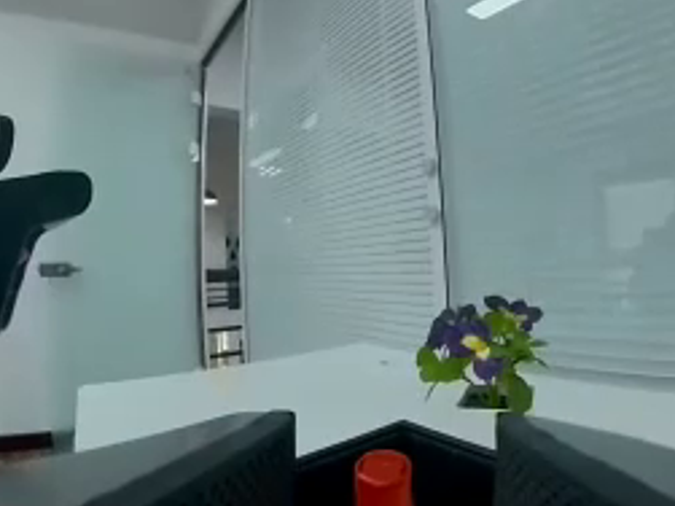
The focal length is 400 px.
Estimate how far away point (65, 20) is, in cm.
192.7
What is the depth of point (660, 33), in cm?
46.8
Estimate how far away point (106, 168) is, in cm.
202.4
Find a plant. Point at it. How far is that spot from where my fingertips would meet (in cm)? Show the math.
Where the fingertips would meet: at (360, 408), depth ≈ 10.7 cm
Plant: at (488, 343), depth ≈ 32.9 cm
Ahead = object depth - fingertip depth = 32.9 - 10.7 = 22.2 cm
Right of the fingertips ≈ 9.3 cm
Down from the fingertips ≈ 5.3 cm
Distance = √(ahead² + right² + down²) = √(22.2² + 9.3² + 5.3²) = 24.6 cm
